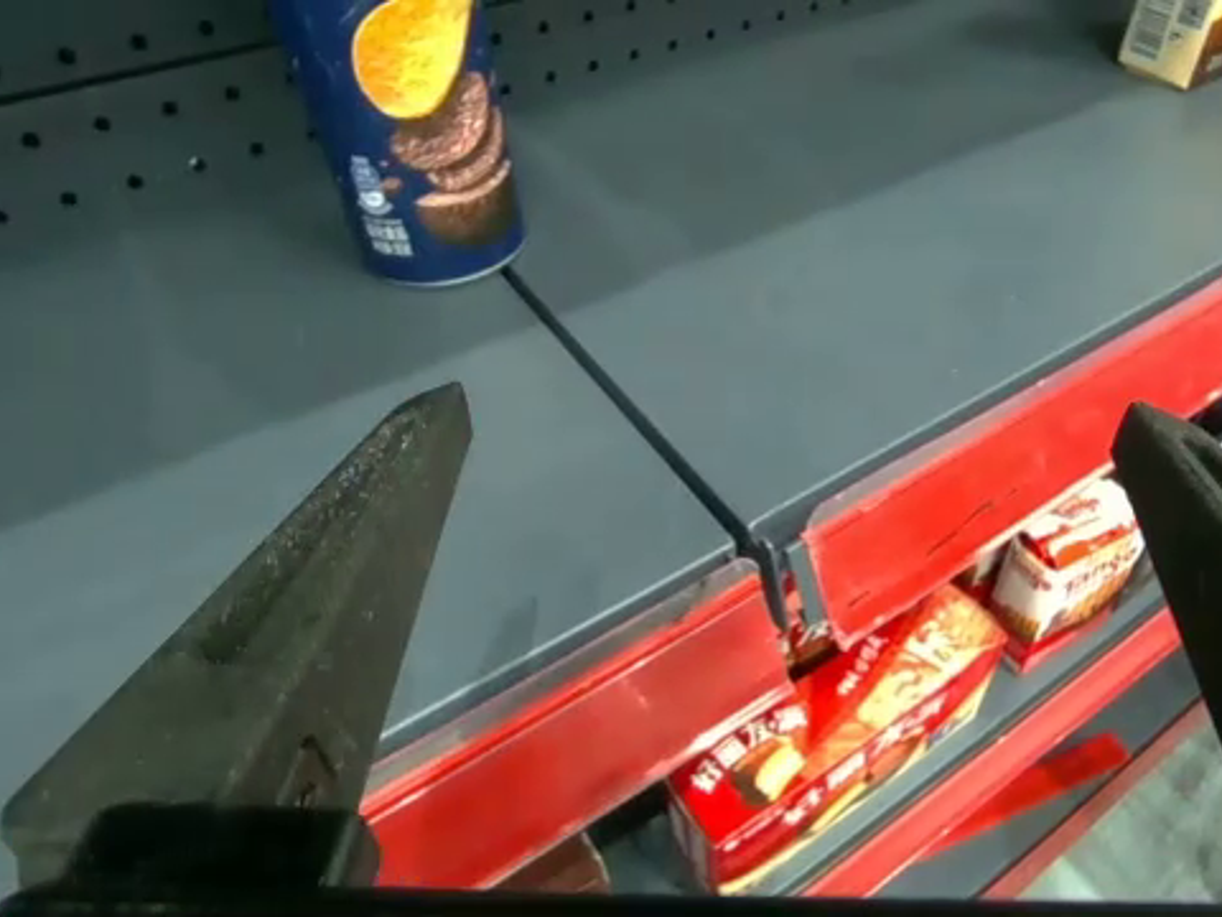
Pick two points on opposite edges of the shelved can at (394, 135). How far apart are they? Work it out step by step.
True span ≈ 5.7 cm
Edges: (325, 149), (500, 116)
Span in pixels = √((500 − 325)² + (149 − 116)²) = 178 px
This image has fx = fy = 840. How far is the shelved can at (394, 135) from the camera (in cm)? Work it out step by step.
Distance from the camera = focal length × true span ÷ span in pixels = 840 × 5.7 ÷ 178 = 26.9 cm
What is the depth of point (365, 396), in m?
0.260
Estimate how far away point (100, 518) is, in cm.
22.7
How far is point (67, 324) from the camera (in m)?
0.292
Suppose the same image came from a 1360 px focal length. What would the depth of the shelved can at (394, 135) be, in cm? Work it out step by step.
Distance from the camera = focal length × true span ÷ span in pixels = 1360 × 5.7 ÷ 178 = 43.6 cm
